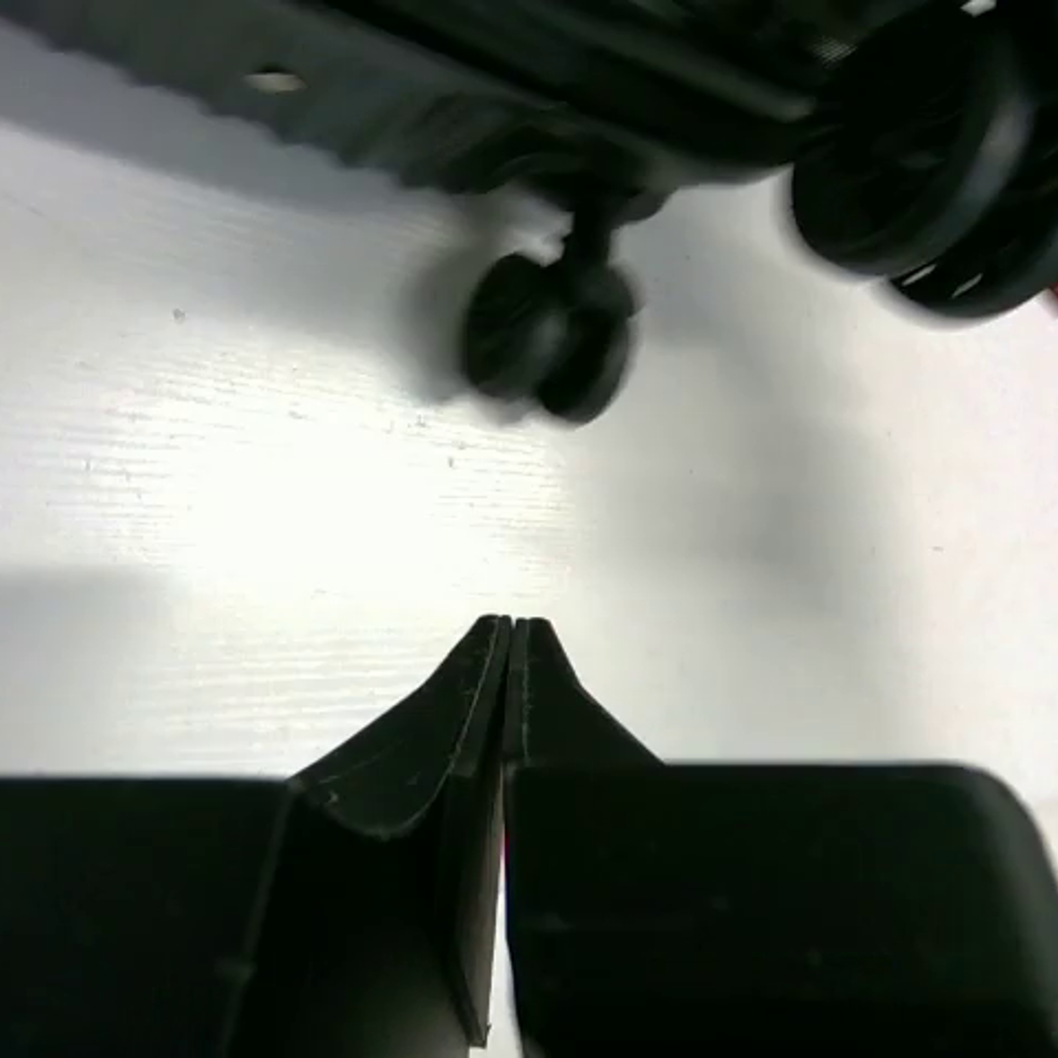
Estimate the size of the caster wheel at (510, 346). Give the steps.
True size ≈ 4.7 cm
Opposite edges: (498, 397), (532, 260)
Apparent size = √((532 - 498)² + (397 - 260)²) = 141 px
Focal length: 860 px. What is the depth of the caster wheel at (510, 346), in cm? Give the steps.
Distance = focal length × true size / apparent size = 860 × 4.7 / 141 = 28.7 cm
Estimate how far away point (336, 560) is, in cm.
28.8
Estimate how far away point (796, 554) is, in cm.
41.4
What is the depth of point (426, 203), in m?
0.299
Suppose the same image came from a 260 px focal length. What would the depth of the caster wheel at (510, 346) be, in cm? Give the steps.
Distance = focal length × true size / apparent size = 260 × 4.7 / 141 = 8.7 cm
